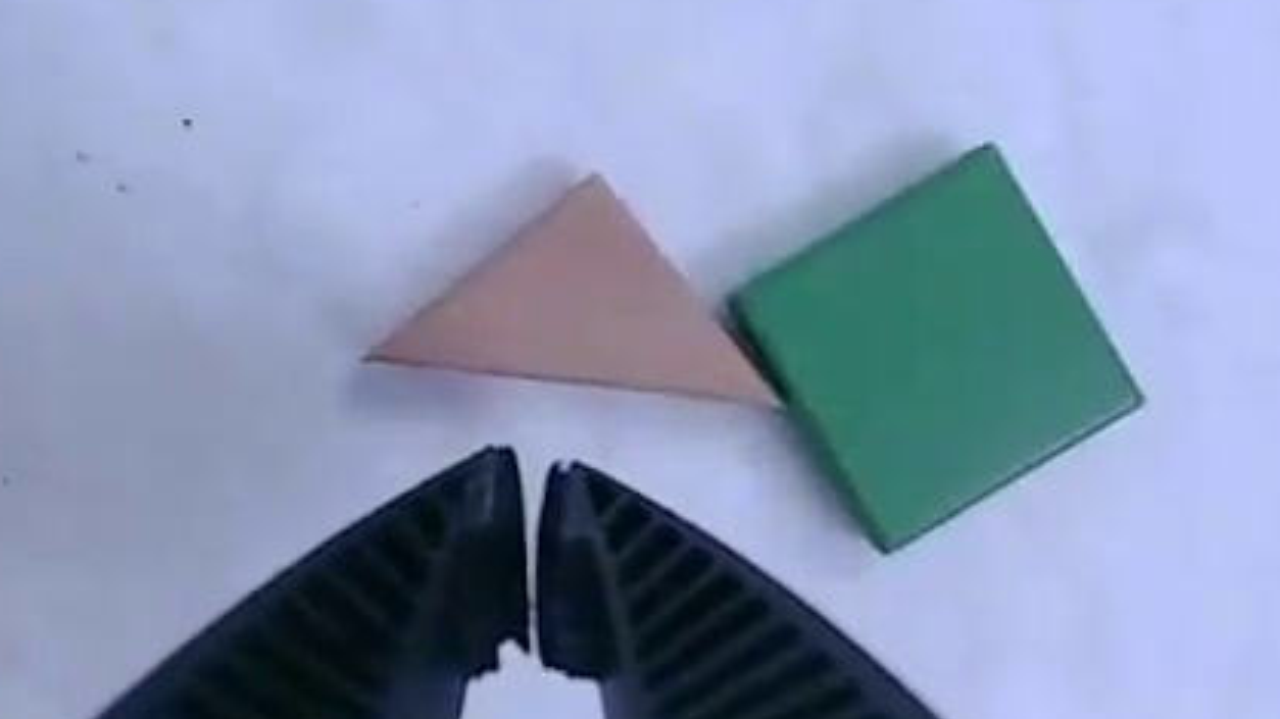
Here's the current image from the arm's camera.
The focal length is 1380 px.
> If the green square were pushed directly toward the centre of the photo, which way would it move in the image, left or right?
Left.
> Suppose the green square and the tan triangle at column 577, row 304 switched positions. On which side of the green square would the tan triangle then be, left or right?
Right.
